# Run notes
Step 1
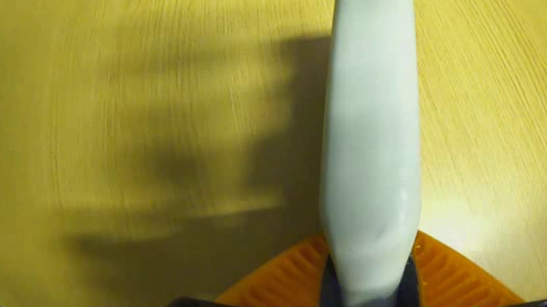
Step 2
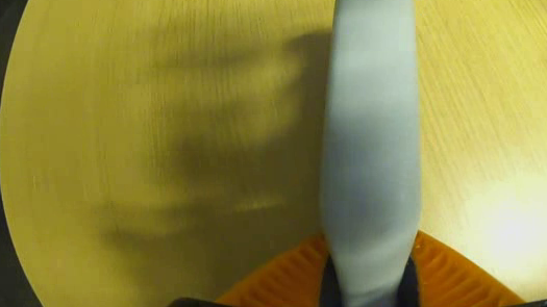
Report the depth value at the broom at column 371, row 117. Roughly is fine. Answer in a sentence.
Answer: The range from the camera to the broom at column 371, row 117 is 10 centimeters.
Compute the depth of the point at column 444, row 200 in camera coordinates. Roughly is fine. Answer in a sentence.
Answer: The range from the camera to the point at column 444, row 200 is 17 centimeters.
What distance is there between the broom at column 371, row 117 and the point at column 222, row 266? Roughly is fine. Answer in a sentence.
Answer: In the real scene, the broom at column 371, row 117 and the point at column 222, row 266 are separated by 15 centimeters, point to point.
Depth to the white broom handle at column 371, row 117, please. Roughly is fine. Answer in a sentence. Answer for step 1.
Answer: The estimated depth of the white broom handle at column 371, row 117 from the camera is 10 centimeters.
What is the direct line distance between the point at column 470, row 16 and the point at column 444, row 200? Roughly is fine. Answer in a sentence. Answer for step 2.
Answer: Between the point at column 470, row 16 and the point at column 444, row 200, the distance is 14 centimeters.
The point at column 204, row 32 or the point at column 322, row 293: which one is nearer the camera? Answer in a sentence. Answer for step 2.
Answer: The point at column 204, row 32 and the point at column 322, row 293 differ in depth, and the closer of them is the point at column 322, row 293.
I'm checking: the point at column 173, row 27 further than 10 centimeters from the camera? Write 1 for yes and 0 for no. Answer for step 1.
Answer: 1
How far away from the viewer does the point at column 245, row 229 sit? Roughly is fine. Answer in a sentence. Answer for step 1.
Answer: In camera coordinates, the point at column 245, row 229 has a depth of 19 centimeters.
